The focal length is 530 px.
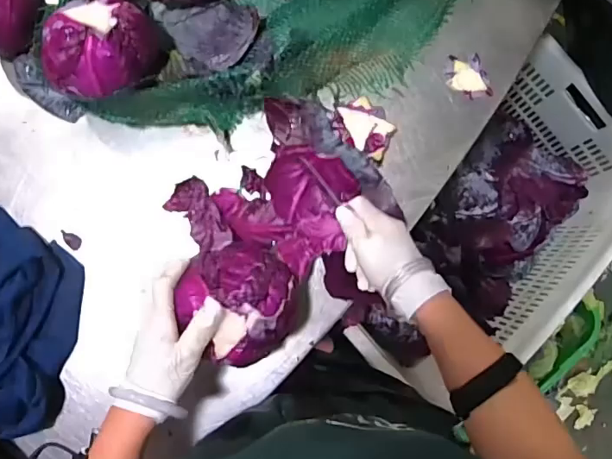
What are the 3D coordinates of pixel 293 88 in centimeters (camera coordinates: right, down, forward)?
(-1.2, -15.1, 55.6)

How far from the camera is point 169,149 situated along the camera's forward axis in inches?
22.50

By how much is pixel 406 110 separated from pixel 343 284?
0.210 m

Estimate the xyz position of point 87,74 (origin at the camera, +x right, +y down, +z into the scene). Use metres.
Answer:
(-0.217, -0.153, 0.480)

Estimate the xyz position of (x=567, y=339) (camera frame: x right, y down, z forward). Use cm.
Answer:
(58.9, 26.0, 107.1)

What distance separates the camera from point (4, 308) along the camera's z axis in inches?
20.65

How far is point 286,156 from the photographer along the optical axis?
0.534 m

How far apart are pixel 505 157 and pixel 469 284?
0.266m

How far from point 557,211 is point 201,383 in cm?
78.5

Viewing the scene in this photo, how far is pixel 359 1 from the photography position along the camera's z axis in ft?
1.854

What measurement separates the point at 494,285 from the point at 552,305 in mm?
153

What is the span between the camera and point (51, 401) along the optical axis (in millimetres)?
523

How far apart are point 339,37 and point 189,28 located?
0.578 feet

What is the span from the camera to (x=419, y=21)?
1.935 ft

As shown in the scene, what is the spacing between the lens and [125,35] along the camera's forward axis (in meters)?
0.478

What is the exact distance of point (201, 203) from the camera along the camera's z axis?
1.810 ft

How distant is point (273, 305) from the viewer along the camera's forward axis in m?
0.462
